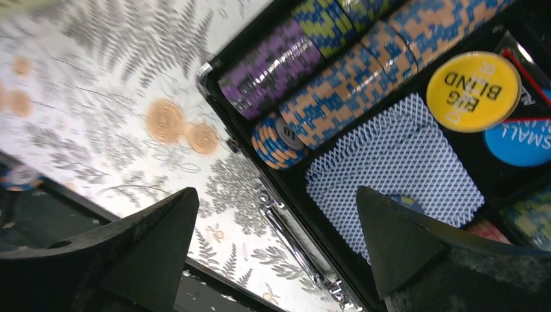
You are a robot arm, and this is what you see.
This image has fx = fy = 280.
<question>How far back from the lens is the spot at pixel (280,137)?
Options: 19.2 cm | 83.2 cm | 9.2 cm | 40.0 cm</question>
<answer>19.2 cm</answer>
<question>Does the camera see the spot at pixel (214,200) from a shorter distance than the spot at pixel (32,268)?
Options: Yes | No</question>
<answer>No</answer>
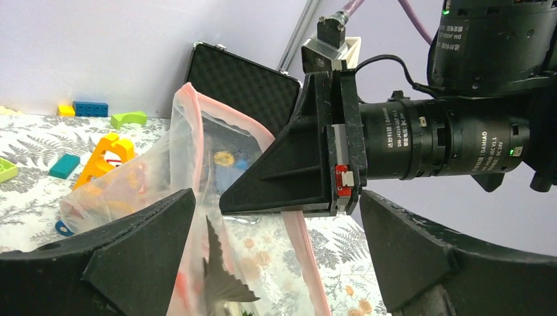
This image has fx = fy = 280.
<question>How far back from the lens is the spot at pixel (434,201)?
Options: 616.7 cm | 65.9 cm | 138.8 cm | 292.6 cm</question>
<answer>65.9 cm</answer>
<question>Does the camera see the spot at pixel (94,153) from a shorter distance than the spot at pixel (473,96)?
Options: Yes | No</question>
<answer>No</answer>
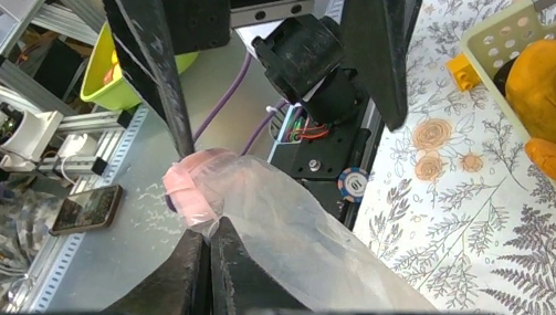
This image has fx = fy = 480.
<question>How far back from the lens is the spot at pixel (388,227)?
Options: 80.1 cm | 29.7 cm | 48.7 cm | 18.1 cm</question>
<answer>48.7 cm</answer>
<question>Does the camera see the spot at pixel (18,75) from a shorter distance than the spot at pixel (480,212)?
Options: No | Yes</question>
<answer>No</answer>
